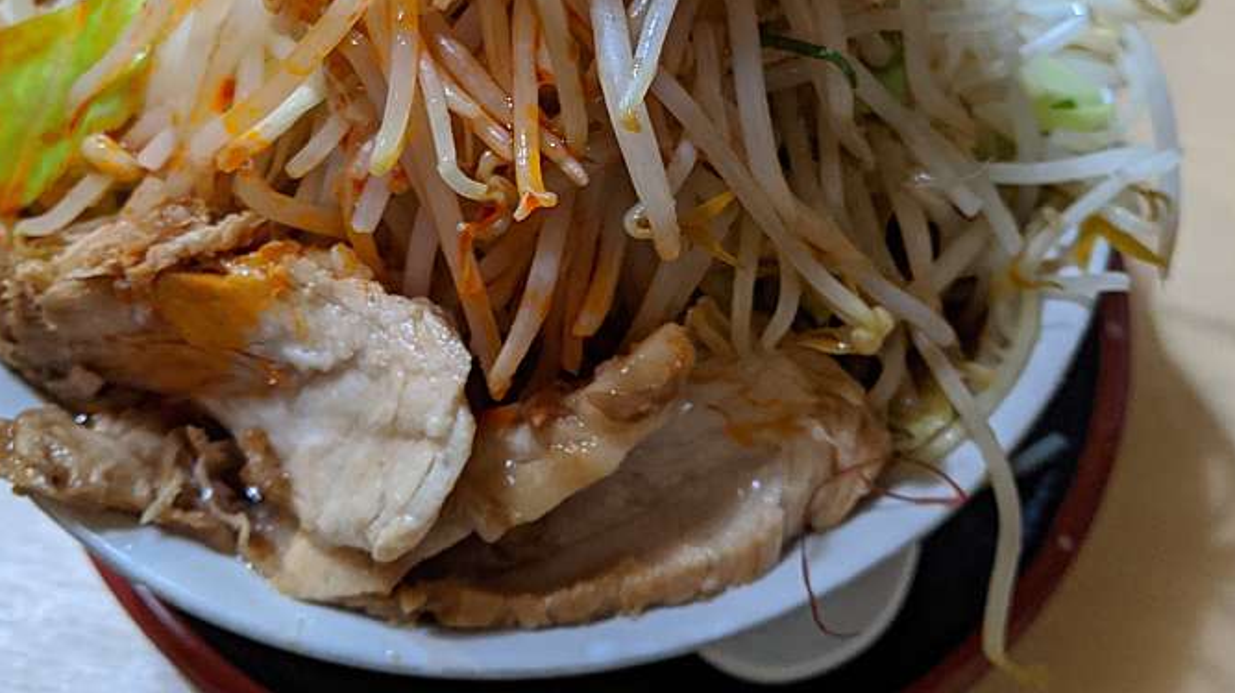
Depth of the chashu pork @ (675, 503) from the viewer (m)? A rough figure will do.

About 0.33 m.

